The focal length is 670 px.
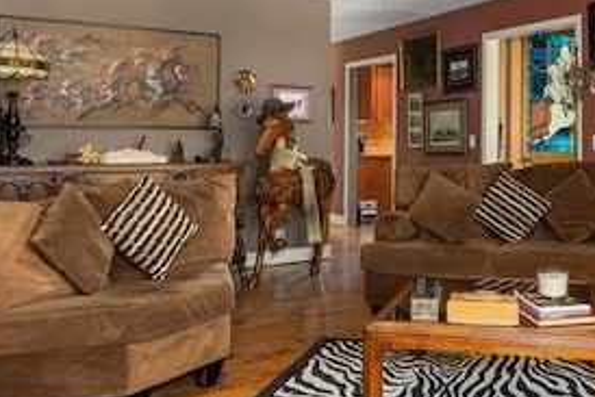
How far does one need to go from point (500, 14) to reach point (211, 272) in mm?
3713

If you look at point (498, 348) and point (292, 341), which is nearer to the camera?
point (498, 348)

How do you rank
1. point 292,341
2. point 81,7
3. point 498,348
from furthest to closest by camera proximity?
1. point 81,7
2. point 292,341
3. point 498,348

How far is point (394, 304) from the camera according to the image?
2.65 meters

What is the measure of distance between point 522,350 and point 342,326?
192 centimetres

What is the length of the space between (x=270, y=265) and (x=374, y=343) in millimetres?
3575

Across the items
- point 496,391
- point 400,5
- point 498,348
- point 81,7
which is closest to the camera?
point 498,348

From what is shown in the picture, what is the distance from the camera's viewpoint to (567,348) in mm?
2105

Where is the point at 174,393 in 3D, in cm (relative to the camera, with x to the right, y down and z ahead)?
(-49, 82, 315)

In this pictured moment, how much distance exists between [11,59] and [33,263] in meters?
2.16

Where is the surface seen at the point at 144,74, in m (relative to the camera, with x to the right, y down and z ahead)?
(-1.14, -0.97, 5.38)

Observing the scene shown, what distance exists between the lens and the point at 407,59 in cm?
689

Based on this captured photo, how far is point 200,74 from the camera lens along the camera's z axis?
5.57 m

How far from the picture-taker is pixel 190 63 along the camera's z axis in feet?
18.1

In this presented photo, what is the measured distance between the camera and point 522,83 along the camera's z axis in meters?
6.62

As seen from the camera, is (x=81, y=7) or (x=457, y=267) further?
(x=81, y=7)

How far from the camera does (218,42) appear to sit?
18.4 feet

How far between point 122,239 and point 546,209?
2.36m

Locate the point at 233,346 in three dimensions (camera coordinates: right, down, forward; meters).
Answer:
(-0.30, 0.75, 3.75)

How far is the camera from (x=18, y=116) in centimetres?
494

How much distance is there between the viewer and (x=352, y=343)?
3.64 metres

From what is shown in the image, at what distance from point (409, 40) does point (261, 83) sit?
6.24 feet

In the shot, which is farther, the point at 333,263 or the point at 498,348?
the point at 333,263
